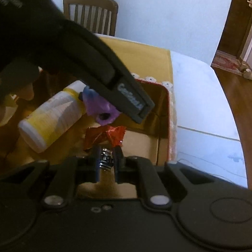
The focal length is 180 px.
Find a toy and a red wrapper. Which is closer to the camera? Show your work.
Toy: pixel (102, 109), depth ≈ 18.3 cm
Red wrapper: pixel (109, 135), depth ≈ 20.8 cm
Depths: 18.3 < 20.8
Answer: toy
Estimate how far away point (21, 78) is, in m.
0.101
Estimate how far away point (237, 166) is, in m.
0.213
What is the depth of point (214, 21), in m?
0.891
